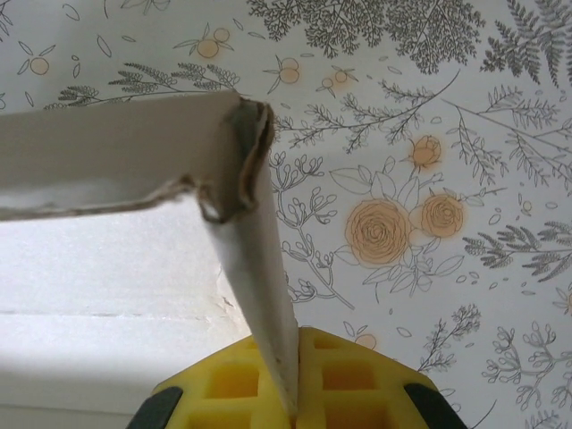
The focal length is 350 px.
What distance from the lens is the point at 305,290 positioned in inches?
7.82

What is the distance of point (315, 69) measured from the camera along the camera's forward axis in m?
0.202

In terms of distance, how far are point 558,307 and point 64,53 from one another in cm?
32.6

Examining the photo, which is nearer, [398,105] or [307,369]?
[307,369]

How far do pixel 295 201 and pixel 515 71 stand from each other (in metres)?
0.162

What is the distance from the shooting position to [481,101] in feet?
0.698

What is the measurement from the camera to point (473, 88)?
0.212 m

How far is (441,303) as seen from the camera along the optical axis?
0.681 feet

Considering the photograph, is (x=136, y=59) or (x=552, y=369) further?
(x=552, y=369)

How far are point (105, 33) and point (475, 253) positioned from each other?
9.75 inches

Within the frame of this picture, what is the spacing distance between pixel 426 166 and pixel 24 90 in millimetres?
228

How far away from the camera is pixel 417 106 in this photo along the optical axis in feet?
0.683

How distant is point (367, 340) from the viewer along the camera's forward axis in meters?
0.202

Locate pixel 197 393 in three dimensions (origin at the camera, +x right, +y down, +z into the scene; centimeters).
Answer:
(-1.6, 3.2, 6.2)

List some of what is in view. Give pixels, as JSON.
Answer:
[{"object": "box", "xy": [107, 152]}]

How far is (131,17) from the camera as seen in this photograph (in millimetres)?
191

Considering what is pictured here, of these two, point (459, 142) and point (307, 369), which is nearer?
point (307, 369)

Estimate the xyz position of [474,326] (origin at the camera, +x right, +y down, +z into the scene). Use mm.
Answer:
(113, 68, 210)
